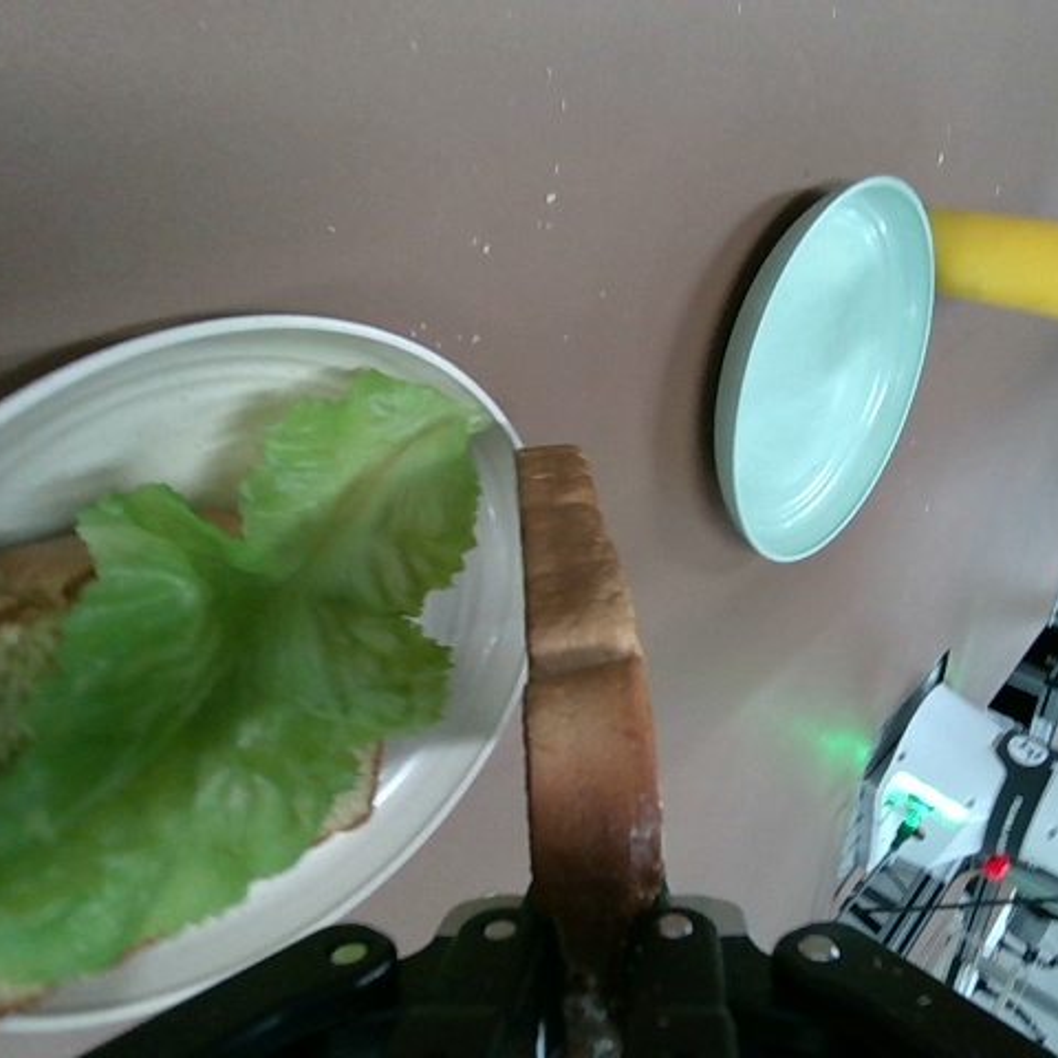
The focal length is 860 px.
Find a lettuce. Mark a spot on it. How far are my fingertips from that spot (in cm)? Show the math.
Where the fingertips would meet: pixel (605, 861), depth ≈ 16.4 cm
Lettuce: pixel (212, 662), depth ≈ 20.1 cm
Forward = object depth - fingertip depth = 20.1 - 16.4 = 3.7 cm
Right of the fingertips ≈ -9.5 cm
Down from the fingertips ≈ -3.3 cm
Total distance = sqrt(forward^2 + right^2 + down^2) = sqrt(3.7^2 + (-9.5)^2 + (-3.3)^2) = 10.7 cm
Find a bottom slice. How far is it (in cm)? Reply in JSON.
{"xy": [5, 607], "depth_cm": 17.5}
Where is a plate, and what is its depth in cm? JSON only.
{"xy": [212, 364], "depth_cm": 21.1}
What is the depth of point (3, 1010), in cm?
19.6
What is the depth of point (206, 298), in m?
0.21
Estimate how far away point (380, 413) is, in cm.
24.1
